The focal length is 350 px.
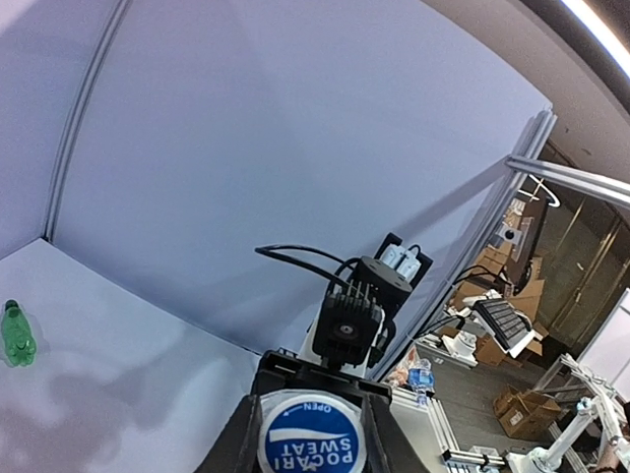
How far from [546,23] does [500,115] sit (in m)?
1.917

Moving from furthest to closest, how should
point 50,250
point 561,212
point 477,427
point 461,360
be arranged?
point 561,212 > point 477,427 > point 461,360 > point 50,250

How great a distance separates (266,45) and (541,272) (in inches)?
173.16

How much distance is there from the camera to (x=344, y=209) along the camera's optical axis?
2.586 ft

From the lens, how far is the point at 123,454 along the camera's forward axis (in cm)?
42.0

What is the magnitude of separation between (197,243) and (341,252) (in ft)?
1.144

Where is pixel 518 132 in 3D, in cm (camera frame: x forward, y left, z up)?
(73.2, -50.7, 25.6)

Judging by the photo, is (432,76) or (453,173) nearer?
(432,76)

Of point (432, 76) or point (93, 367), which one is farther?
point (432, 76)

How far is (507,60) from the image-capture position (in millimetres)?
2279

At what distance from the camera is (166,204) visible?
0.774 metres

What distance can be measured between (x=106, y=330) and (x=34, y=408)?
25.9 cm

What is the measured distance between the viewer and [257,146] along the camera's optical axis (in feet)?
2.431

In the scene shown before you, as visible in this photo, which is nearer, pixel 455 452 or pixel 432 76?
pixel 432 76

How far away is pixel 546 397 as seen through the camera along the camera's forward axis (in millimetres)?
2549

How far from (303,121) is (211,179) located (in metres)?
0.244

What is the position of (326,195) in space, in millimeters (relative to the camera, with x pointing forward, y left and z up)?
(778, -26, 92)

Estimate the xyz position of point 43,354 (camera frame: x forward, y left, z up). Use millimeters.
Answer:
(478, 502, -220)

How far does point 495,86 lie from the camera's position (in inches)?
27.45

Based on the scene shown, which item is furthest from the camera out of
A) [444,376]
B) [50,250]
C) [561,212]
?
[561,212]

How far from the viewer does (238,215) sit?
0.786m

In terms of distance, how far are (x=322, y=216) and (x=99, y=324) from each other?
1.841 feet

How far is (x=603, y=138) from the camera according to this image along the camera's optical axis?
8.494ft
